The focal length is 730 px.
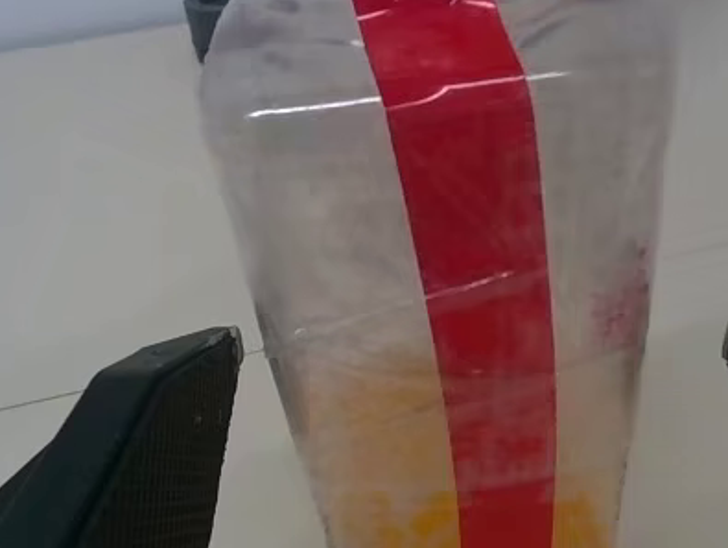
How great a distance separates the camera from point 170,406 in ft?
0.26

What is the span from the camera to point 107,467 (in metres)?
0.07

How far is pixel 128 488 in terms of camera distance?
0.07 metres

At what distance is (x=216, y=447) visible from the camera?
9.1cm

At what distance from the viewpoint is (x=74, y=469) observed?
6.6 cm

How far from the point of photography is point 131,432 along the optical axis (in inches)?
2.74

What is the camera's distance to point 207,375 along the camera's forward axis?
0.09 meters
